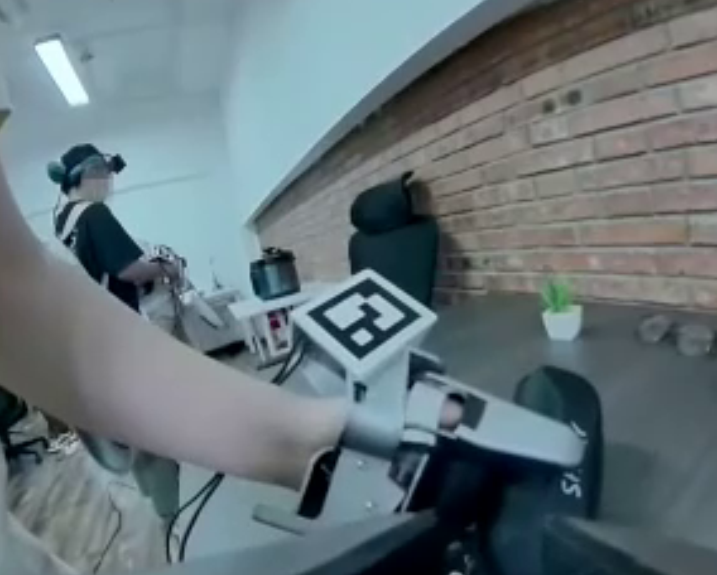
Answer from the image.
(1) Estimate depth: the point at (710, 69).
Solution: Looks like 0.389 m.
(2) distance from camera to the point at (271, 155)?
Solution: It's 2.514 m away.
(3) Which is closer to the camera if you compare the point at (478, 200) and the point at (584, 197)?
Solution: Should be the point at (584, 197).
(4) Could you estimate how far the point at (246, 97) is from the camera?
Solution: Somewhere near 2.962 m.
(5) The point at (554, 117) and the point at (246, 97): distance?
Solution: Roughly 2.824 m in a straight line.
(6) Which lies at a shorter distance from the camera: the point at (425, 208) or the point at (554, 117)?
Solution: The point at (554, 117), by the look of it.
